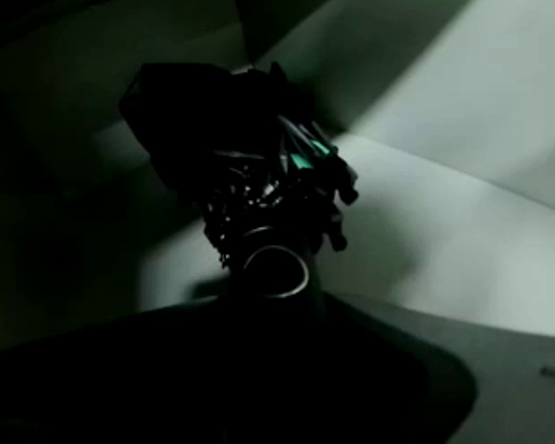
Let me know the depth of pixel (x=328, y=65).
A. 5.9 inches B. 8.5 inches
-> B.
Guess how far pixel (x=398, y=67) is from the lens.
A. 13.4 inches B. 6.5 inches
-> B.
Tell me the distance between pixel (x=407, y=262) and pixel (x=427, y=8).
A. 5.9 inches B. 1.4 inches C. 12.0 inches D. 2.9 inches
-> A.
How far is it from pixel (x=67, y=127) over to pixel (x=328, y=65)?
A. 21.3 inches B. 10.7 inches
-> B.
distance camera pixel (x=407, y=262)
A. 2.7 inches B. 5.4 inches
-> B.
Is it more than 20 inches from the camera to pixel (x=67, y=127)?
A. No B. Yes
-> A.
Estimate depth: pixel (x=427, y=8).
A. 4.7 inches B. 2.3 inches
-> A.
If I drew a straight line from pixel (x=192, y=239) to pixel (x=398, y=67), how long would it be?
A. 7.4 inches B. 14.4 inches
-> A.
